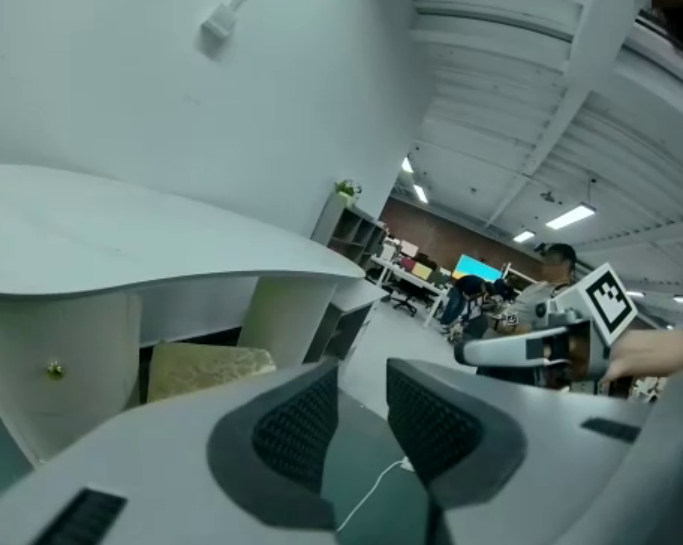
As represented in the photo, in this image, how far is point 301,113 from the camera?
2.895 ft

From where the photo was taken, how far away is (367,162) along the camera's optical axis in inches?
61.07

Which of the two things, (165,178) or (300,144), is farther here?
(300,144)

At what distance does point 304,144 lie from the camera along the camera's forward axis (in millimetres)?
1004

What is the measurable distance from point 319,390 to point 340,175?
4.737ft

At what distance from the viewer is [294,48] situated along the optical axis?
0.65 m

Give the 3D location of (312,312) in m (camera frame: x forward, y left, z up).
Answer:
(0.809, 0.104, -0.142)

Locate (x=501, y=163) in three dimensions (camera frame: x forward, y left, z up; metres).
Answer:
(2.414, -2.156, 1.438)

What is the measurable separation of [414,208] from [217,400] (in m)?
4.85

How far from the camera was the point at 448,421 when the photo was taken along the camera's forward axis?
0.07m

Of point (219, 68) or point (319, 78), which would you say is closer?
point (219, 68)

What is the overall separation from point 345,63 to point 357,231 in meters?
1.14

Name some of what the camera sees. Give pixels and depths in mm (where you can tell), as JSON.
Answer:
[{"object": "tabletop", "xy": [104, 246]}, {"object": "stool", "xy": [201, 370], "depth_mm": 517}]

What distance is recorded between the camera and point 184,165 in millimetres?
633

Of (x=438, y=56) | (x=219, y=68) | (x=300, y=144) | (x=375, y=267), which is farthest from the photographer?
(x=375, y=267)

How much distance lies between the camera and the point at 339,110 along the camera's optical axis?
3.440ft

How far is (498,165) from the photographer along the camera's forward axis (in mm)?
2466

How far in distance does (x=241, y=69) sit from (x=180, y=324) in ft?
3.45
